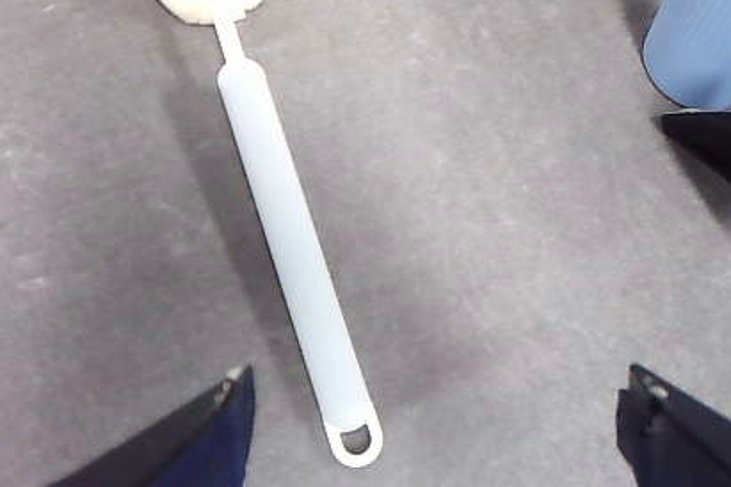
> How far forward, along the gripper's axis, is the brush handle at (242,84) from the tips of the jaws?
207 mm.
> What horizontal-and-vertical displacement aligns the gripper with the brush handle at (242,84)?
79 mm left, then 14 mm up.
